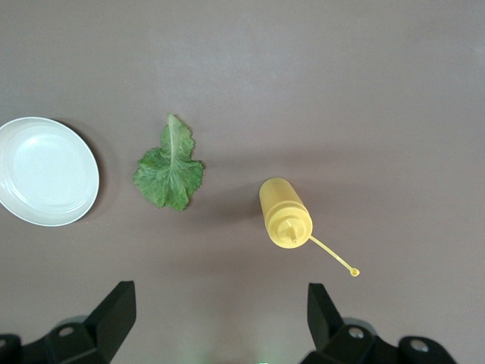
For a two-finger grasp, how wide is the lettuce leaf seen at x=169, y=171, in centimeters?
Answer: 11.3 centimeters
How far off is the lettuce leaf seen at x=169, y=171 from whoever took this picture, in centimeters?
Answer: 52.7 centimeters
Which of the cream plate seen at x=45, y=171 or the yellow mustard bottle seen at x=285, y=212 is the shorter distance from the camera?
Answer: The yellow mustard bottle
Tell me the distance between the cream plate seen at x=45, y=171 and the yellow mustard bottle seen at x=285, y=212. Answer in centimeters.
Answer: 44.9 centimeters
